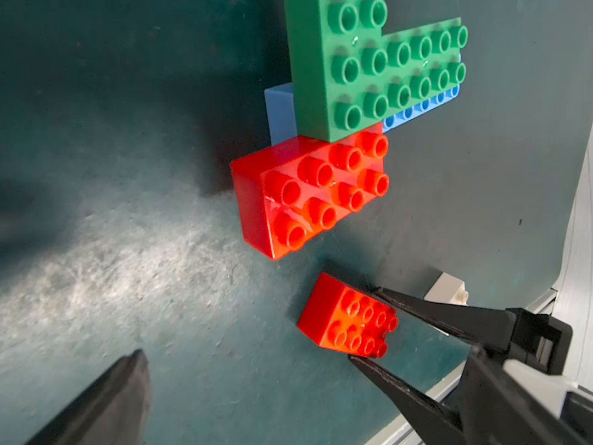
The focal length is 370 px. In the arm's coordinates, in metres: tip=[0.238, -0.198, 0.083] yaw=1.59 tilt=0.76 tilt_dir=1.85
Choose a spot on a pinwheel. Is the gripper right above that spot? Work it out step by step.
Pinwheel: at (356, 70)
Going straight down, the gripper lands at: (186, 272)
Offset right in the picture ≈ 0.051 m
Offset up in the picture ≈ 0.071 m
Picture right, in the arm's axes = (cos(yaw), sin(yaw)) = (cos(1.59), sin(1.59)) = (-0.019, 1.000)
Picture up, in the arm's axes = (-sin(yaw), cos(yaw)) = (-1.000, -0.019)
Move = offset right × picture right + offset up × picture up = 0.051 × (-0.019, 1.000) + 0.071 × (-1.000, -0.019) = (-0.072, 0.050) m
New position = tip + move = (0.238, -0.198) + (-0.072, 0.050) = (0.166, -0.148) m
Length of the move = √((-0.072)² + 0.050²) = 0.088 m
Lined up (within 0.02 m)? 0.088 ≥ 0.02, so no
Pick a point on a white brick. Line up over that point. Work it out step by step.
White brick: at (447, 288)
Going straight down, the gripper lands at: (186, 272)
Offset right in the picture ≈ 0.206 m
Offset up in the picture ≈ -0.092 m
Picture right, in the arm's axes = (cos(yaw), sin(yaw)) = (cos(1.59), sin(1.59)) = (-0.019, 1.000)
Picture up, in the arm's axes = (-sin(yaw), cos(yaw)) = (-1.000, -0.019)
Move = offset right × picture right + offset up × picture up = 0.206 × (-0.019, 1.000) + (-0.092) × (-1.000, -0.019) = (0.088, 0.208) m
New position = tip + move = (0.238, -0.198) + (0.088, 0.208) = (0.326, 0.010) m
Length of the move = √(0.088² + 0.208²) = 0.226 m
Already lined up (within 0.02 m)? 0.226 ≥ 0.02, so no
